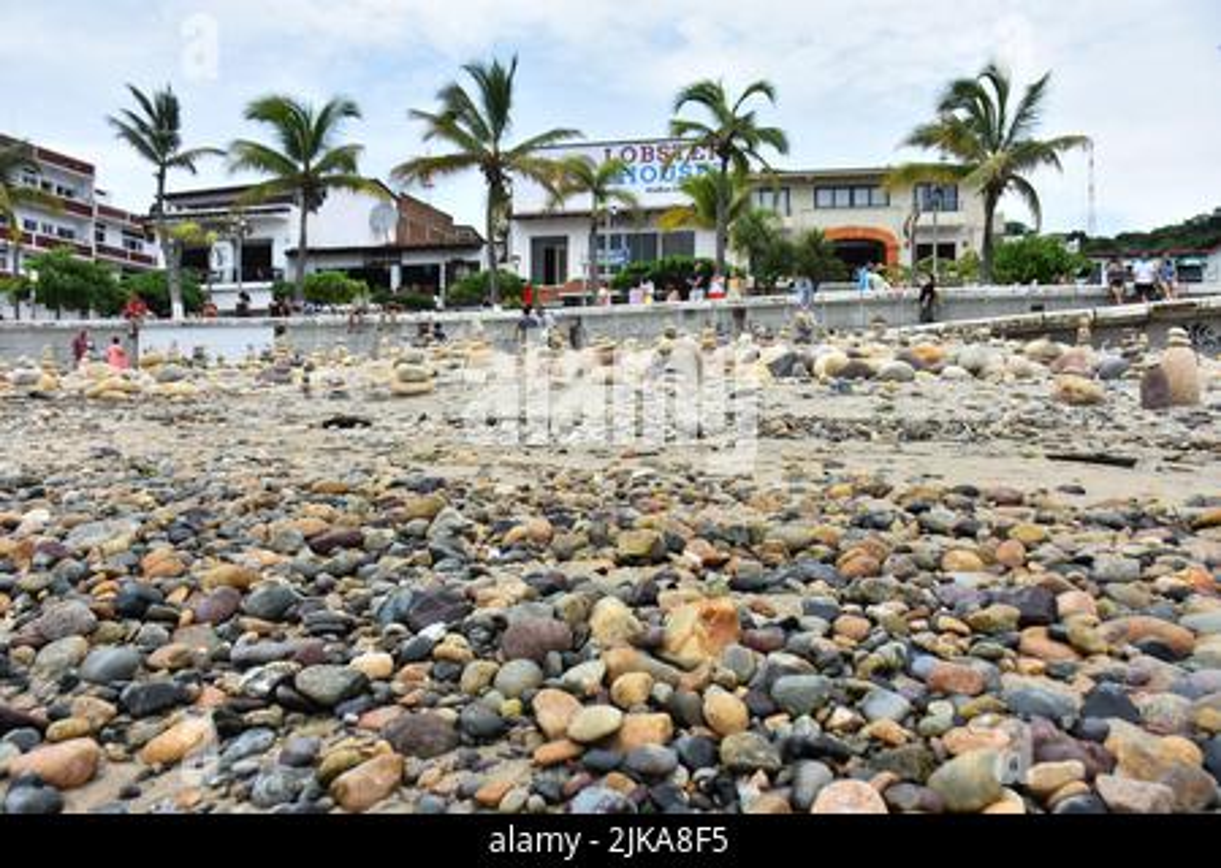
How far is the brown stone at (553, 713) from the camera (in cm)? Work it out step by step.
Opposite edges: (555, 688), (555, 738)
True size ≈ 12.8 cm
Size in pixels = 738 - 688 = 50 px
Focal length ≈ 1060 px
Distance = focal length · true size / size in pixels = 1060 · 12.8 / 50 = 271.4 cm
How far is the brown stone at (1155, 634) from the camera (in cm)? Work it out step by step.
Opposite edges: (1104, 623), (1195, 644)
True size ≈ 27.9 cm
Size in pixels = √((1195 - 1104)² + (644 - 623)²) = 93 px
Distance = focal length · true size / size in pixels = 1060 · 27.9 / 93 = 318.0 cm
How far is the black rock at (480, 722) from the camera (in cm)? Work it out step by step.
Opposite edges: (458, 723), (507, 723)
True size ≈ 12.6 cm
Size in pixels = 507 - 458 = 49 px
Distance = focal length · true size / size in pixels = 1060 · 12.6 / 49 = 272.6 cm
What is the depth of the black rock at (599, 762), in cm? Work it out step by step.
Opposite edges: (581, 760), (623, 762)
True size ≈ 9.9 cm
Size in pixels = √((623 - 581)² + (762 - 760)²) = 42 px
Distance = focal length · true size / size in pixels = 1060 · 9.9 / 42 = 249.9 cm
